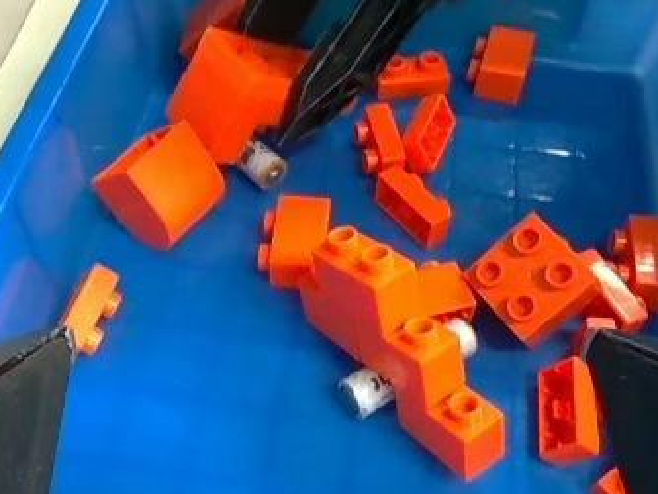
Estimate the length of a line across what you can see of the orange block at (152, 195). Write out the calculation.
True size ≈ 3.7 cm
Endpoints: (122, 221), (206, 151)
Size in the image = √((206 − 122)² + (221 − 151)²) = 109 px
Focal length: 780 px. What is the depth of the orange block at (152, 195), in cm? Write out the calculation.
Depth = focal length × true size / size in the image = 780 × 3.7 / 109 = 26.5 cm
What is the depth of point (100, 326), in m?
0.25
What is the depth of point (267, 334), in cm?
25.0
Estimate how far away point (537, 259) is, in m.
0.24
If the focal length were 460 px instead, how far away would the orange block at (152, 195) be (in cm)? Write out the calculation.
Depth = focal length × true size / size in the image = 460 × 3.7 / 109 = 15.6 cm
